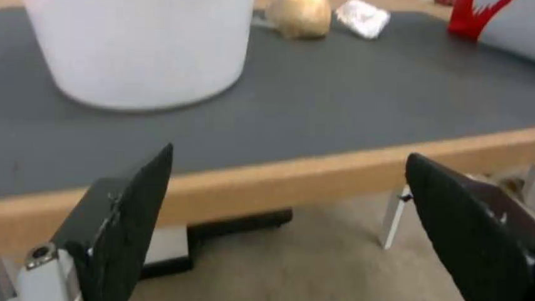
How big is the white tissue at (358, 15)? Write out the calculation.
Actual size ≈ 7.2 cm
Edges: (339, 6), (383, 28)
Size in the image = √((383 − 339)² + (28 − 6)²) = 49 px
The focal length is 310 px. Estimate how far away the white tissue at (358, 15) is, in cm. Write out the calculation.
Depth = focal length × actual size / size in the image = 310 × 7.2 / 49 = 45.6 cm
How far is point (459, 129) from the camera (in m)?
0.277
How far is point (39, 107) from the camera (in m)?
0.248
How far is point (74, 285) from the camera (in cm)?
7.2
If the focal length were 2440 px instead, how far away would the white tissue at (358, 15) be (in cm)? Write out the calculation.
Depth = focal length × actual size / size in the image = 2440 × 7.2 / 49 = 358.5 cm
